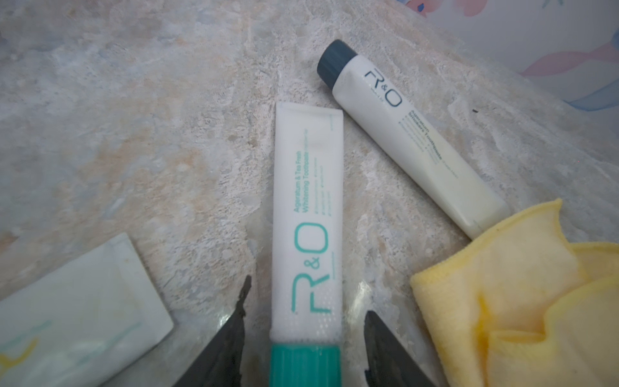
1. The white toothpaste tube at [307, 218] within 1.1 in of the fingers' ends? True or false?
False
2. gap between jaw tips and the dark-capped white tube at [415, 134]? Tell me briefly.
The dark-capped white tube at [415, 134] lies roughly 4.9 in from the fingertips.
